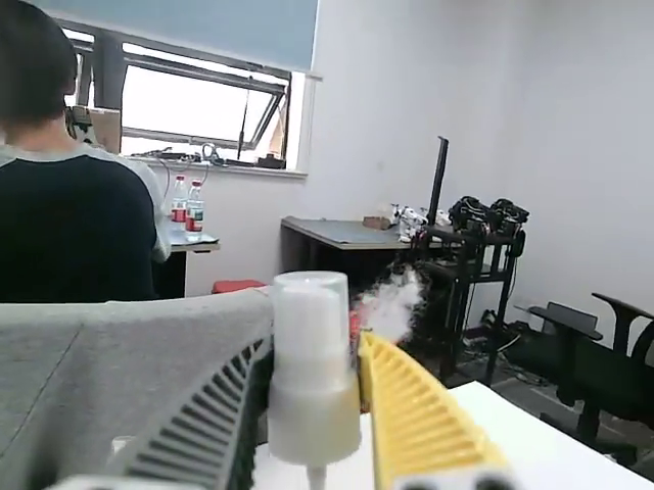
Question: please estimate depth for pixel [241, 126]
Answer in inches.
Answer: 86

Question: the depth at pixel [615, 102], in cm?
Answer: 224

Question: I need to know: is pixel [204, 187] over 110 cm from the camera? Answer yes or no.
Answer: Yes.

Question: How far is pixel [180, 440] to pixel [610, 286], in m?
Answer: 2.61

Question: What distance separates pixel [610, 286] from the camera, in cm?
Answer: 227

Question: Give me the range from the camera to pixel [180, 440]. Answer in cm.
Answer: 8

